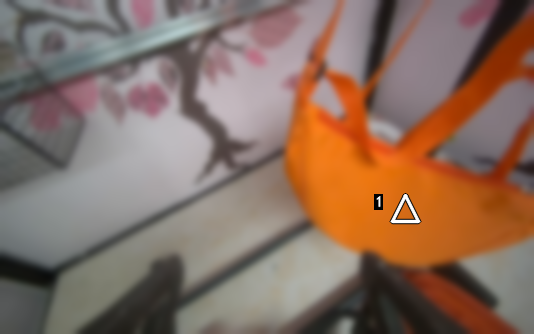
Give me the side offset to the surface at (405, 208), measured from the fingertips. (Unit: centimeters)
19.0 cm right

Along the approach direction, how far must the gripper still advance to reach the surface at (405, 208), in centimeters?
14.2 cm

